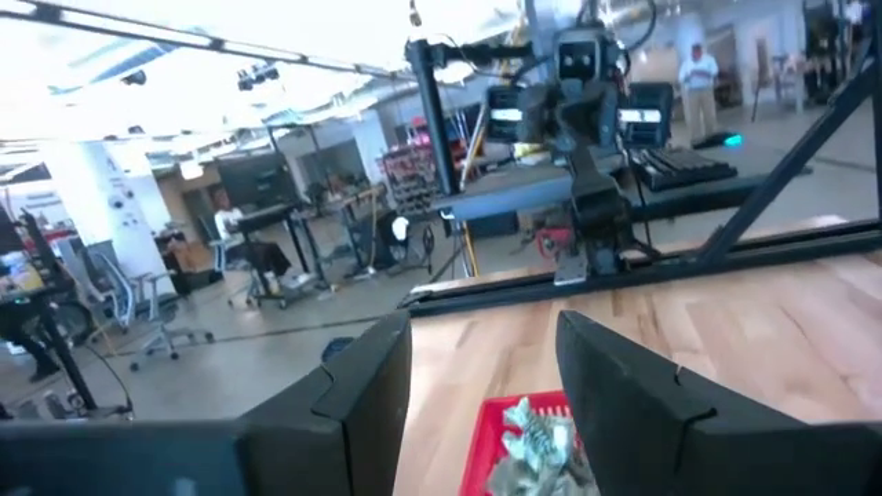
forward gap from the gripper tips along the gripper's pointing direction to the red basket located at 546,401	8 inches
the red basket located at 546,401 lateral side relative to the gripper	Right
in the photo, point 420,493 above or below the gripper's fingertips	Below
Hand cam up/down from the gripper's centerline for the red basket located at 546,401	Down
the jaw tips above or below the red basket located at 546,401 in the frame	Above
